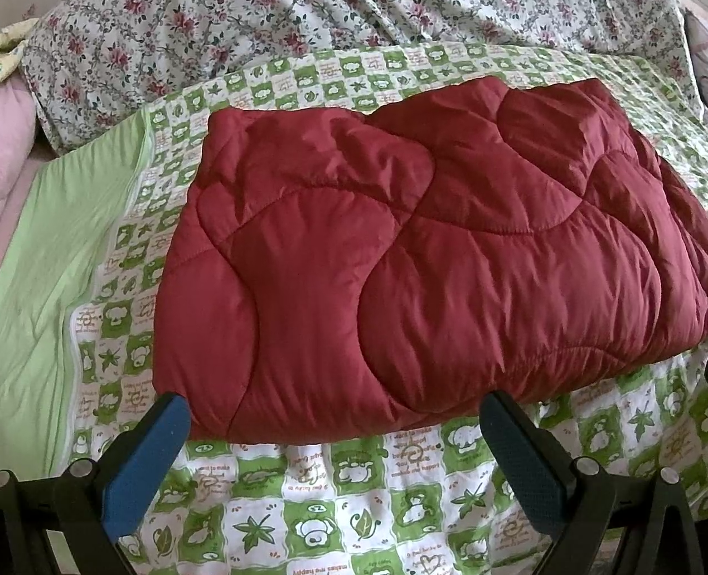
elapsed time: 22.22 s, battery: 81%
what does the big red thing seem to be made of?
it looks like smooth, padded fabric with quilted stitching.
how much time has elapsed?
22.22 s
What's the camera depth reading for the green-checked sheet @ [329, 531]?
7.3in
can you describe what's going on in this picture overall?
a puffy dark red quilted blanket is lying folded on a green and white checked sheet with little cartoon animals and leaves on it. two dark gripper fingers come in from the bottom, near the blanket's front edge. there's floral fabric along the back and some plain light green cloth on the left.
please estimate depth for the spot at pixel [255, 153]
10.5in
